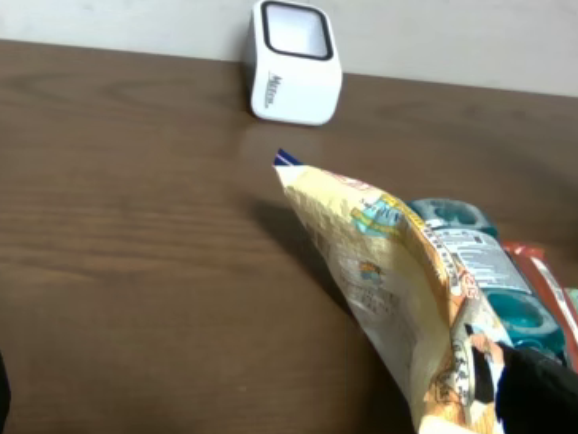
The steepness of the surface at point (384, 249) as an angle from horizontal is 88°.
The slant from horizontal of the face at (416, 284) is 85°.
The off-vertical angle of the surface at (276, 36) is 73°.
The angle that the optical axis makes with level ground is 37°.
